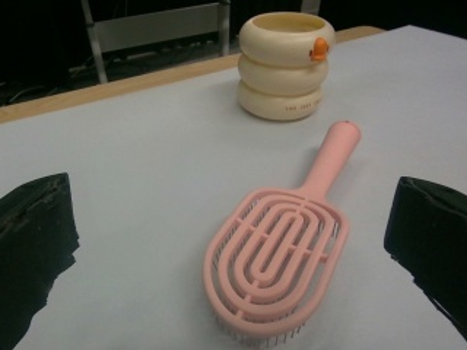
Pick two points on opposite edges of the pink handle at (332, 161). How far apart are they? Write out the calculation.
True size ≈ 2.3 cm
Endpoints: (318, 153), (342, 167)
Size in pixels = sqrt((342 - 318)^2 + (167 - 153)^2) = 28 px
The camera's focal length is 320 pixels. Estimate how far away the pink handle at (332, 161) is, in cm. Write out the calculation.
Distance = focal length * true size / size in pixels = 320 * 2.3 / 28 = 26.3 cm
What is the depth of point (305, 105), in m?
0.362
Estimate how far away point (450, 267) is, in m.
0.072
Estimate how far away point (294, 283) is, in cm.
19.7
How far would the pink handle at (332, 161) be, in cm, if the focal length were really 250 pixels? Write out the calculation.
Distance = focal length * true size / size in pixels = 250 * 2.3 / 28 = 20.5 cm
